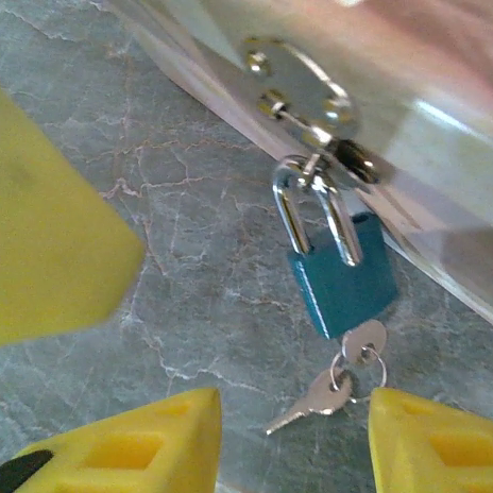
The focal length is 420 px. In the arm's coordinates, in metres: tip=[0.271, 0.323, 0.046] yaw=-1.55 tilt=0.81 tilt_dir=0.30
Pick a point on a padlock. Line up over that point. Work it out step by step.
Padlock: pixel (328, 270)
Spot straight below the gripper: (323, 403)
Offset right in the picture ≈ 0.008 m
Offset up in the picture ≈ 0.032 m
Picture right, in the arm's axes = (cos(yaw), sin(yaw)) = (cos(-1.55), sin(-1.55)) = (0.021, -1.000)
Picture up, in the arm's axes = (-sin(yaw), cos(yaw)) = (1.000, 0.021)
Move = offset right × picture right + offset up × picture up = 0.008 × (0.021, -1.000) + 0.032 × (1.000, 0.021) = (0.032, -0.007) m
New position = tip + move = (0.271, 0.323) + (0.032, -0.007) = (0.303, 0.316) m
Length of the move = √(0.032² + (-0.007)²) = 0.033 m
Lined up before moving (within 0.02 m)? 0.033 ≥ 0.02, so no
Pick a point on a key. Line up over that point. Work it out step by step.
Key: pixel (371, 334)
Spot straight below the gripper: (323, 403)
Offset right in the picture ≈ 0.014 m
Offset up in the picture ≈ 0.020 m
Picture right, in the arm's axes = (cos(yaw), sin(yaw)) = (cos(-1.55), sin(-1.55)) = (0.021, -1.000)
Picture up, in the arm's axes = (-sin(yaw), cos(yaw)) = (1.000, 0.021)
Move = offset right × picture right + offset up × picture up = 0.014 × (0.021, -1.000) + 0.020 × (1.000, 0.021) = (0.020, -0.014) m
New position = tip + move = (0.271, 0.323) + (0.020, -0.014) = (0.291, 0.309) m
Length of the move = √(0.020² + (-0.014)²) = 0.024 m
Lined up before moving (within 0.02 m)? 0.024 ≥ 0.02, so no
